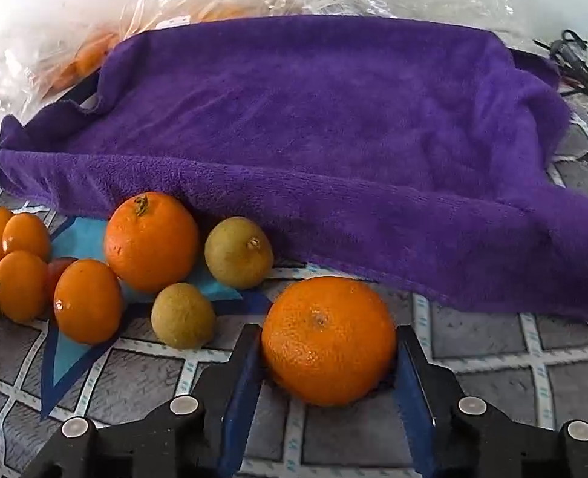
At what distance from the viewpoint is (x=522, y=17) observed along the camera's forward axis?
274mm

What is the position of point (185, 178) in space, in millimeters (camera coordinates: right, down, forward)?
(-45, -25, 149)

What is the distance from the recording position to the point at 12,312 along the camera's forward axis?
144 millimetres

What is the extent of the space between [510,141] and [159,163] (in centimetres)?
15.8

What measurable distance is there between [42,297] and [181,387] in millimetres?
90

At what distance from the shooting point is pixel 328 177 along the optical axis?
131mm

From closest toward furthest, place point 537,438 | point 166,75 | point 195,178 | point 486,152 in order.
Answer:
point 537,438 → point 195,178 → point 486,152 → point 166,75

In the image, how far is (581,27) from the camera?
315 millimetres

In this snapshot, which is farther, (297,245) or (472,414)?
(297,245)

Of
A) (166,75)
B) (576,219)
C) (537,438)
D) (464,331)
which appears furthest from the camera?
(166,75)

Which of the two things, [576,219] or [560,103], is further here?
[560,103]

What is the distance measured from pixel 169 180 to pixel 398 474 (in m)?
0.14

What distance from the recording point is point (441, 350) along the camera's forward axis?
4.70 inches

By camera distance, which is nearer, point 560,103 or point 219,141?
point 560,103

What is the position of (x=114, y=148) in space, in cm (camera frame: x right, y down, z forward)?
(-12.4, -6.1, 23.1)

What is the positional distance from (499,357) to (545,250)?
4.1cm

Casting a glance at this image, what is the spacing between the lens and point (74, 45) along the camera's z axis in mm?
321

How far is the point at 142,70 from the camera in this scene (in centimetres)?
30.4

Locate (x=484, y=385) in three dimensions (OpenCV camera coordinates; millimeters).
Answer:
(63, 50, 107)

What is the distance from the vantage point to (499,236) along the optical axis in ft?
0.36

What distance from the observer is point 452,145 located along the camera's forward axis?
0.593ft

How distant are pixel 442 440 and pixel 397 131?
0.17 metres

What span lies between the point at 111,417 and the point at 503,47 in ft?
1.01
